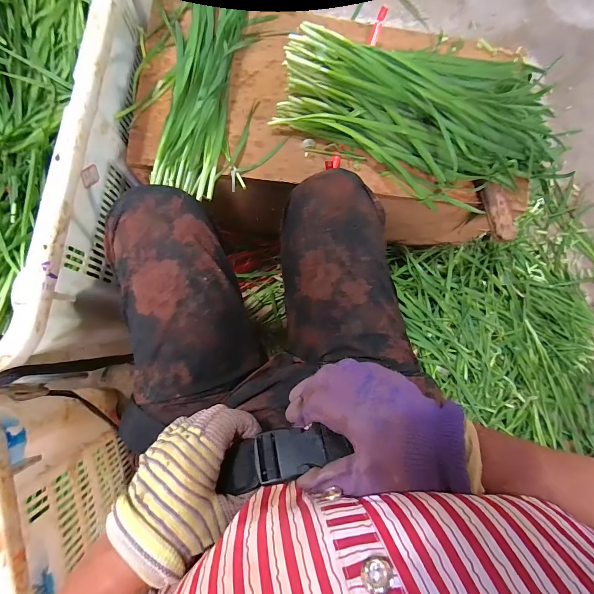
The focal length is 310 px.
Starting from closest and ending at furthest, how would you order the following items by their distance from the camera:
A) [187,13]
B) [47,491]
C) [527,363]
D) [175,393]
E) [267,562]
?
[267,562], [175,393], [47,491], [187,13], [527,363]

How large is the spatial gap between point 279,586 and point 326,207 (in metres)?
0.290

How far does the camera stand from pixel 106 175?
44.8 centimetres

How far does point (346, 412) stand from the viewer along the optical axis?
226 millimetres

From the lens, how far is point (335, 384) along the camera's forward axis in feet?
0.793

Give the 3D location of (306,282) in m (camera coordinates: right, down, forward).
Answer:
(0.011, -0.016, 0.350)

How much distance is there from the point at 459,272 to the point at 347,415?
0.570 meters

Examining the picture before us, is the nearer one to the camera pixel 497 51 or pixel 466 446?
pixel 466 446

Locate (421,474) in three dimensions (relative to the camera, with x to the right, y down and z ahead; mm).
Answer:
(81, 116, 201)

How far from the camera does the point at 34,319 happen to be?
1.056 ft

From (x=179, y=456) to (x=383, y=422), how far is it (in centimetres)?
14.4

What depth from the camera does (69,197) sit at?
1.149 feet

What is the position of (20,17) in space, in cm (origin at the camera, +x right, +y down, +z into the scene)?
(-38.9, -39.3, 43.3)

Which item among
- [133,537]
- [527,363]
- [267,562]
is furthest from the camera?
[527,363]

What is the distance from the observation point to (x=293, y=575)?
0.501ft

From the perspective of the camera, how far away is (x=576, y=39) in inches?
34.29

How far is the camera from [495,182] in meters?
0.463

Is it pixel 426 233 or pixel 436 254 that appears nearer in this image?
pixel 426 233

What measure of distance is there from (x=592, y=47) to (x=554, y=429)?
3.473 feet

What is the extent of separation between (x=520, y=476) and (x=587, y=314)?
758 mm

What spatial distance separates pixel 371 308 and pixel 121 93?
18.47 inches

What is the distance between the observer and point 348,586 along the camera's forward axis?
0.146 meters

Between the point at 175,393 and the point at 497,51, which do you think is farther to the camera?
the point at 497,51
